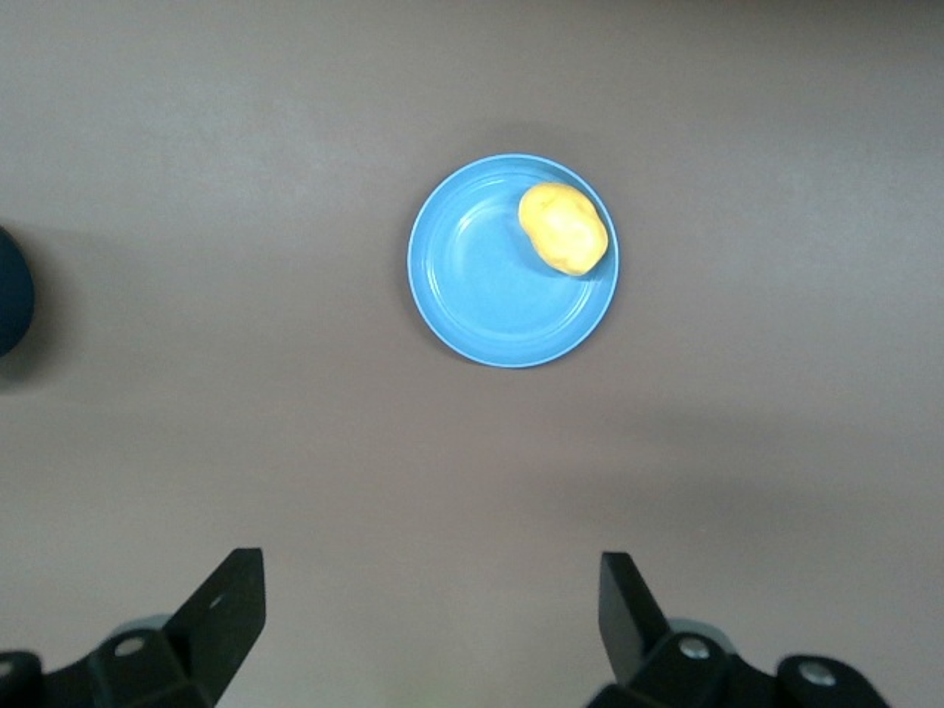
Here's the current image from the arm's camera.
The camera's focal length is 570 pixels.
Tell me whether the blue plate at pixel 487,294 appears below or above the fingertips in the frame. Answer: above
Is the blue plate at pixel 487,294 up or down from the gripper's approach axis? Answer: up
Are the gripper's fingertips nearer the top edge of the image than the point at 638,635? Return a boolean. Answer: true
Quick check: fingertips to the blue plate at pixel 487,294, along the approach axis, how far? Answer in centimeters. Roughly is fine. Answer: approximately 41 centimeters
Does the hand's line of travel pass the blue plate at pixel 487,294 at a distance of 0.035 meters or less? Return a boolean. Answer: false
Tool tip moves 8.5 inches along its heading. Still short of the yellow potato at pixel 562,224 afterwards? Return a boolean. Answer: true
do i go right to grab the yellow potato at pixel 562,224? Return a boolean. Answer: true
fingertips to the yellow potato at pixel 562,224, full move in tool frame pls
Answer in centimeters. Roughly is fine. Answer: right: 9 centimeters, up: 14 centimeters and forward: 36 centimeters
